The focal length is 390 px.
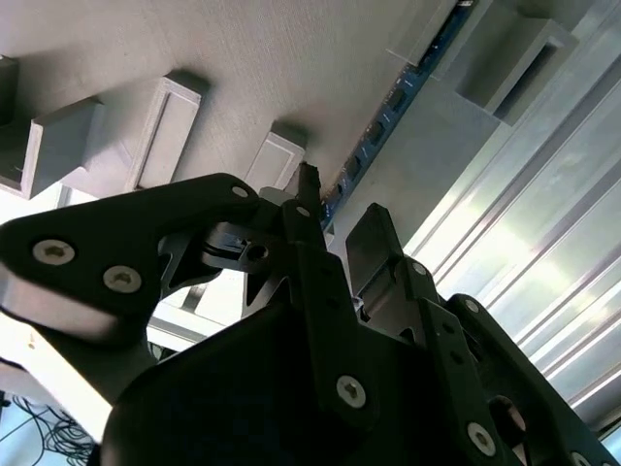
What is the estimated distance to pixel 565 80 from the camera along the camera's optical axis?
16.6 cm

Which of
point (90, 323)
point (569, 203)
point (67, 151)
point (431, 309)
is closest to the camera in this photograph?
point (90, 323)

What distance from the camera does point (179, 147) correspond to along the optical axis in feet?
0.547

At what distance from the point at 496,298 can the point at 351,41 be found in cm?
16.8

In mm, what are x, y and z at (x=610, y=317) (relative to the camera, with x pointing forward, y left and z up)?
(236, -187, -55)

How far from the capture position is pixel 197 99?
15.4 centimetres

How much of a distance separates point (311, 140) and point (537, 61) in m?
0.092

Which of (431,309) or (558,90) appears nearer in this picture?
(431,309)

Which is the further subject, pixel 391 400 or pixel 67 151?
pixel 67 151

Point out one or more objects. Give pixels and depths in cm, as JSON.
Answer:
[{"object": "holder plate", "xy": [243, 57], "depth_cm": 15.6}]

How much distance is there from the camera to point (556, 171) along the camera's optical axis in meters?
0.187

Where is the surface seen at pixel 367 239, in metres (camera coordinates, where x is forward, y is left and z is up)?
(0.149, -0.022, -0.004)

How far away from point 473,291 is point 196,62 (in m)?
0.189

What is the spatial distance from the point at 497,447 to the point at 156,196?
90 millimetres

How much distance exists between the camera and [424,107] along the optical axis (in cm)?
16.6

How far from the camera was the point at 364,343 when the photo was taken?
3.12 inches

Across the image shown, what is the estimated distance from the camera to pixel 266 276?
11.4 cm

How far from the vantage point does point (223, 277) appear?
221mm
